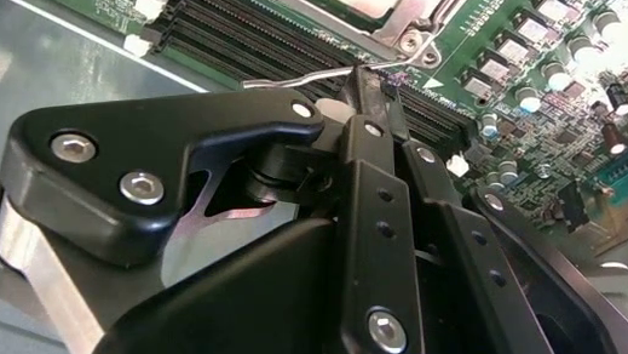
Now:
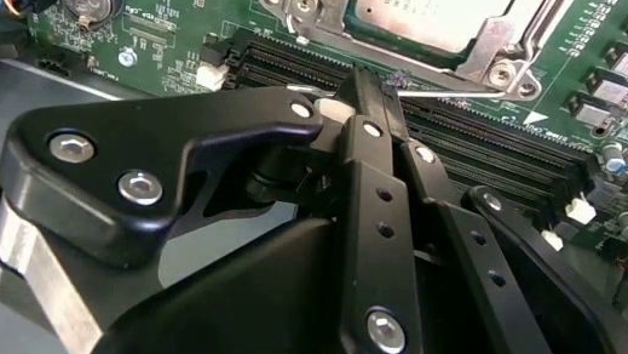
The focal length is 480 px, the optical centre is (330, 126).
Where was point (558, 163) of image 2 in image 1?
[446, 124]
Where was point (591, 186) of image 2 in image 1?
[468, 145]
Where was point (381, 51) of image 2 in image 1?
[311, 6]
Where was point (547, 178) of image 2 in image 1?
[436, 137]
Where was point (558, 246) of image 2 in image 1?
hidden
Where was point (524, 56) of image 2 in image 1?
[431, 29]
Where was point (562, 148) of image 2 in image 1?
[450, 112]
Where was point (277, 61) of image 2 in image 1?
[214, 0]
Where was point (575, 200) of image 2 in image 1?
[454, 156]
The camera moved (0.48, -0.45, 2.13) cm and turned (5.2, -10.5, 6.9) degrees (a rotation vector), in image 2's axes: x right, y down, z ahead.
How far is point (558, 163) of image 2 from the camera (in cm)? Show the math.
Match in image 1: (446, 124)
Lens distortion: small
Corrected for the turn = (446, 124) rotated by (-5.2, 10.5, -6.9) degrees = (546, 149)
Disparity in y = 149 - 163 = -14 px
Pixels from centre = 149 - 126 = 23 px
Depth = (focal length * move down - pixels from centre * move ahead) / disparity = (480 * (-0.45) - 23 * 2.13) / (-14) = (-216 - 48.99) / (-14) = -264.99 / (-14) = 18.9 cm
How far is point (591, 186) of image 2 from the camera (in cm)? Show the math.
Match in image 1: (468, 145)
Lens distortion: small
Corrected for the turn = (468, 145) rotated by (-5.2, 10.5, -6.9) degrees = (575, 168)
Disparity in y = 168 - 186 = -18 px
Pixels from centre = 168 - 126 = 42 px
Depth = (focal length * move down - pixels from centre * move ahead) / disparity = (480 * (-0.45) - 42 * 2.13) / (-18) = (-216 - 89.46) / (-18) = -305.46 / (-18) = 17.0 cm
